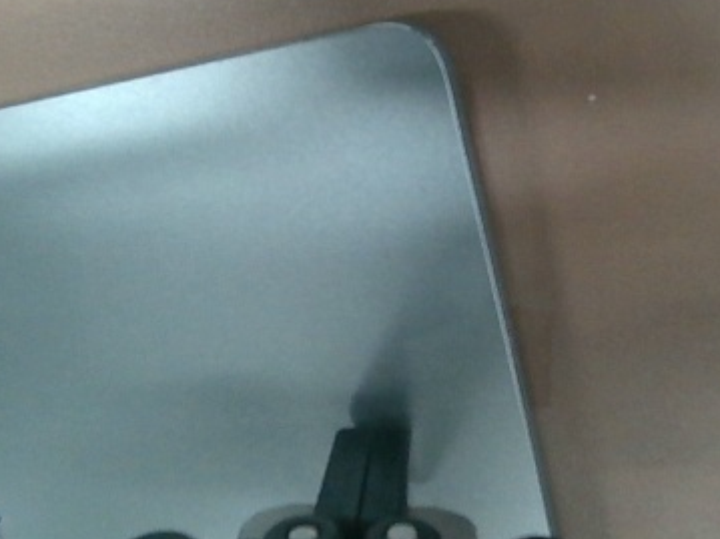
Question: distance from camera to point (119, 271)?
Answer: 17 centimetres

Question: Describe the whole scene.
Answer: A flat, smooth grey panel with a metallic sheen lies on a plain brown surface. A dark gripper reaches in from the bottom edge, casting a soft shadow or reflection on the panel. The image is slightly blurry and there is a tiny pale speck on the brown surface at the right.

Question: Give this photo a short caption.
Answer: Gripper over a smooth metallic panel

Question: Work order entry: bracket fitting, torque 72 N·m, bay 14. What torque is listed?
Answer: 72 N·m

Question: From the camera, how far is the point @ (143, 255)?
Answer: 16 centimetres

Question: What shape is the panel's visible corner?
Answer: The corner is rounded, joining two fairly straight edges.

